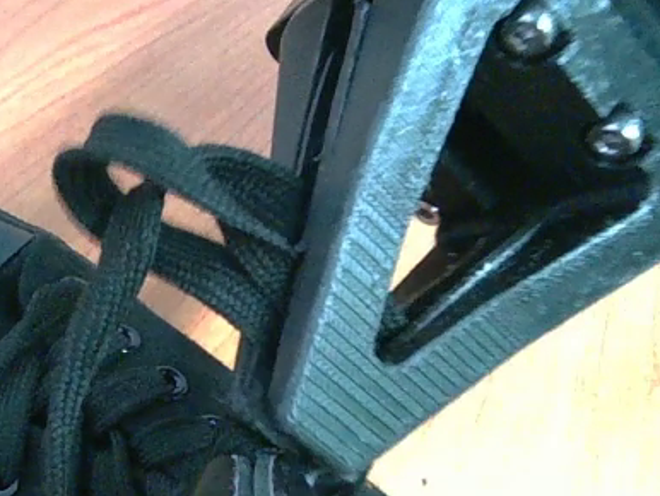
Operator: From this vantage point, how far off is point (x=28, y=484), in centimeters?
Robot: 13.2 cm
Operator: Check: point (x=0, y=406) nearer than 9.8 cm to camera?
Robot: No
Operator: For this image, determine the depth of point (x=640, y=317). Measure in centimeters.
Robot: 28.3 cm
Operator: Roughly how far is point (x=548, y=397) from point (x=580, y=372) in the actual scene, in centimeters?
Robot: 2.1 cm
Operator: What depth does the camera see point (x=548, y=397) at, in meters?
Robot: 0.243 m
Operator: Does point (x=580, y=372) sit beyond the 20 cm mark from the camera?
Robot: Yes
